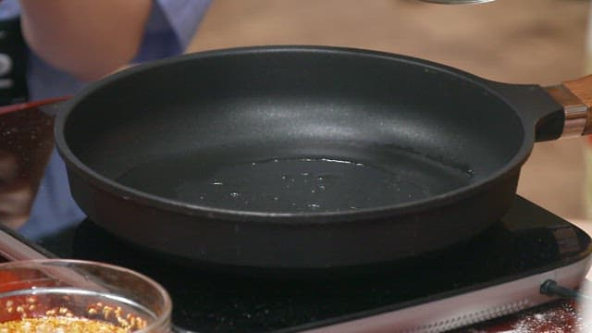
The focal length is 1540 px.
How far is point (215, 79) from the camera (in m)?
1.079
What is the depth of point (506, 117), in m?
0.983
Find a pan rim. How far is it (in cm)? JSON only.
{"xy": [290, 215], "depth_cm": 81.7}
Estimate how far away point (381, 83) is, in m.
1.077
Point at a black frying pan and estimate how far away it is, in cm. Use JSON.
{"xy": [300, 154], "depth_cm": 103.4}
